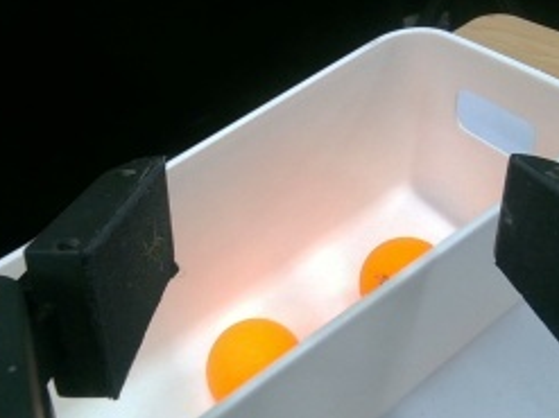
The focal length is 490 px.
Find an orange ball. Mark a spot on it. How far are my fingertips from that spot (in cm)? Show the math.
Where the fingertips would meet: pixel (339, 227), depth ≈ 11.2 cm
Orange ball: pixel (256, 340), depth ≈ 19.7 cm
Forward = object depth − fingertip depth = 19.7 − 11.2 = 8.5 cm
Right of the fingertips ≈ -2.6 cm
Down from the fingertips ≈ 5.0 cm
Straight-line distance = √(forward² + right² + down²) = √(8.5² + (-2.6)² + 5.0²) = 10.2 cm
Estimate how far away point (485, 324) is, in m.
0.206
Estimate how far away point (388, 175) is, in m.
0.257
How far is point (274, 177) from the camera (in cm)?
21.6
